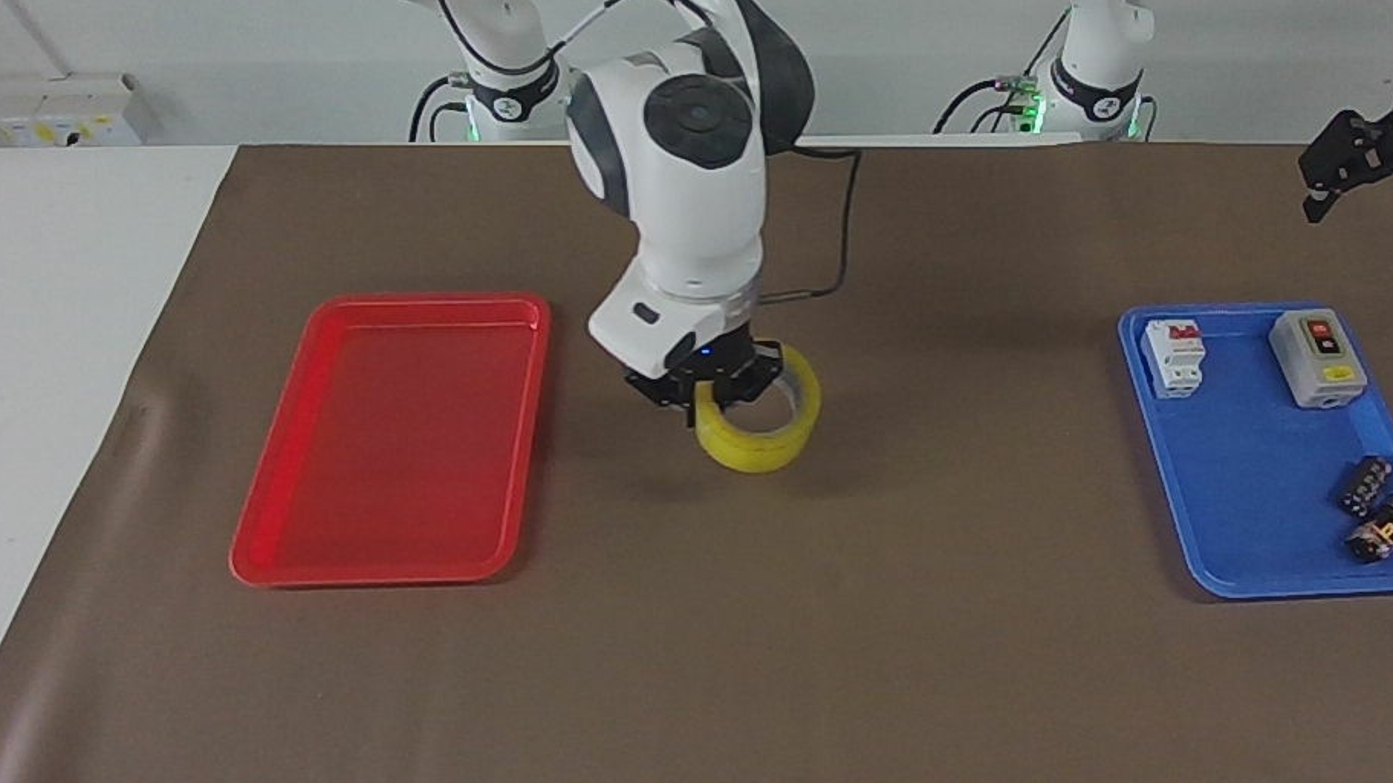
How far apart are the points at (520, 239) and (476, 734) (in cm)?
56.8
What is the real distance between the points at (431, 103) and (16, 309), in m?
0.584
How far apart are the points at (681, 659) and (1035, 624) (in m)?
0.330
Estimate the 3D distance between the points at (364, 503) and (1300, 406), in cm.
98.0
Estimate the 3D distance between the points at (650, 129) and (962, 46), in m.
1.476
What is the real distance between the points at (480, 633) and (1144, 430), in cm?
68.6
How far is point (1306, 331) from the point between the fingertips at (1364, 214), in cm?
28.8
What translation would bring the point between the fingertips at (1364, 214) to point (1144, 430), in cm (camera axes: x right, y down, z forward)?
-10.0, 19.9, 22.3
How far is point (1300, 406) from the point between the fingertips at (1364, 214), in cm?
32.0
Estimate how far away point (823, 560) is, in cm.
91.0
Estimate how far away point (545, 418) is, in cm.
98.4
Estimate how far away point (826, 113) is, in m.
2.034
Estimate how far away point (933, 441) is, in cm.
99.0
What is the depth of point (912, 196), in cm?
119.9
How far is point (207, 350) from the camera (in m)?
1.032
